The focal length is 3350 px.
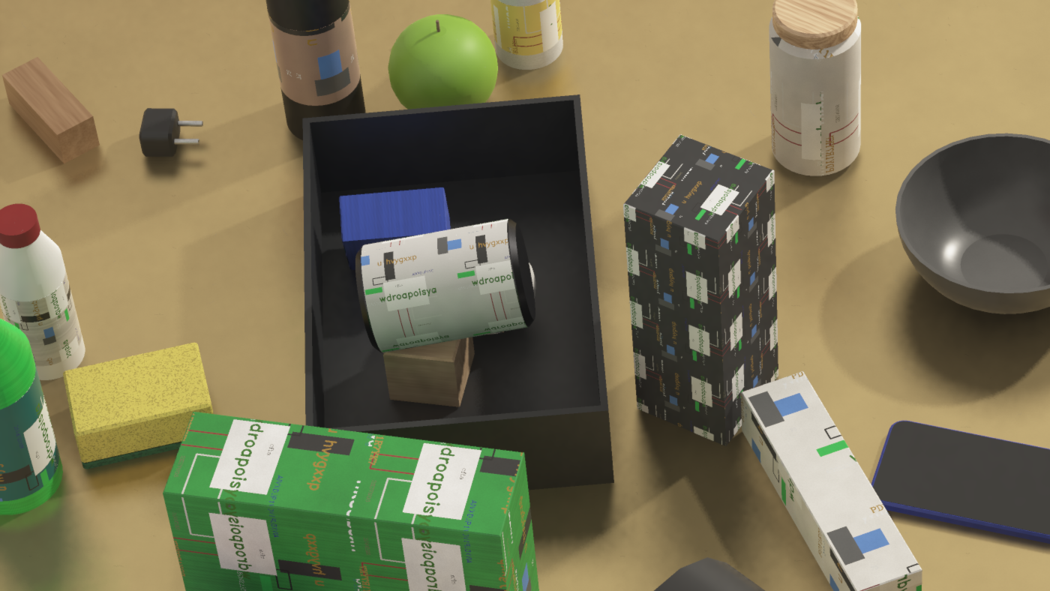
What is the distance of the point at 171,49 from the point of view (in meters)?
2.575

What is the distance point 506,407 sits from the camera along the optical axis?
2302mm

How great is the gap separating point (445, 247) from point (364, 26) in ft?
1.281

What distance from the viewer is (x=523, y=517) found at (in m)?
2.086

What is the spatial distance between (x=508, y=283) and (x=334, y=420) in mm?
173

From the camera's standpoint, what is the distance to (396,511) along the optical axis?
6.694ft

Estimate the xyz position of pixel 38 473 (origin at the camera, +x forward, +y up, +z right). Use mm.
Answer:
(2256, -120, -328)

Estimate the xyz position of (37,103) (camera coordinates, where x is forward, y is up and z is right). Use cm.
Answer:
(250.1, 14.4, -36.5)

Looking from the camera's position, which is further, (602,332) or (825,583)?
(602,332)

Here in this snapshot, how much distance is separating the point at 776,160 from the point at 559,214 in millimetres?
166

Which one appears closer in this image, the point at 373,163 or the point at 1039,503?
the point at 1039,503

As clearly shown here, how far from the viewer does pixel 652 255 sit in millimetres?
2167

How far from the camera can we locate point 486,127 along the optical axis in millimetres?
2414

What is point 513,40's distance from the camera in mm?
2512

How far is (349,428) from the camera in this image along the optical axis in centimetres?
220.4

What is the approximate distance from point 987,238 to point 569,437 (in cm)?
36.4

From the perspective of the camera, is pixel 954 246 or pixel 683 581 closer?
pixel 683 581
